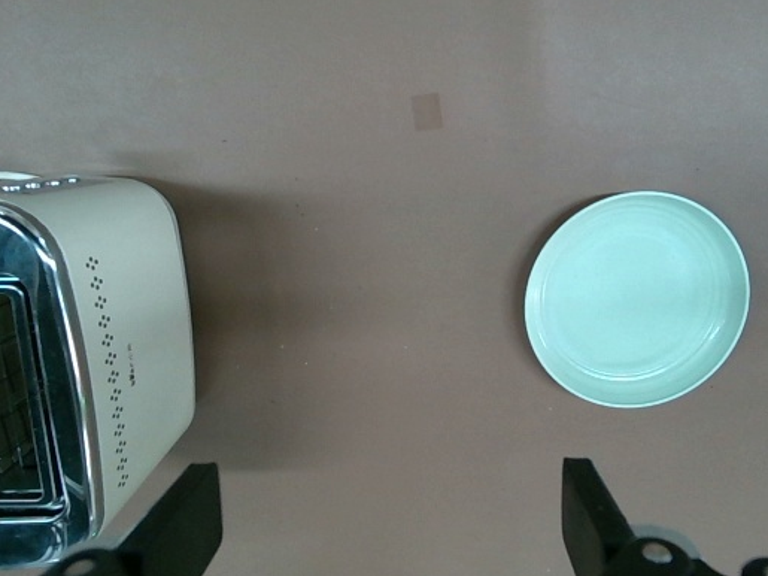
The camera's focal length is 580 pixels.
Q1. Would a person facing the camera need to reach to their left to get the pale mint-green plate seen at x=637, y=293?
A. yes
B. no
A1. A

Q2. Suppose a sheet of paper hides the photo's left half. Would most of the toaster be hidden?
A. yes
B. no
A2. A

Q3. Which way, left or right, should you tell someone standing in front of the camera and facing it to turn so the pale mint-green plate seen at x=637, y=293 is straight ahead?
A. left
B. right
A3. A

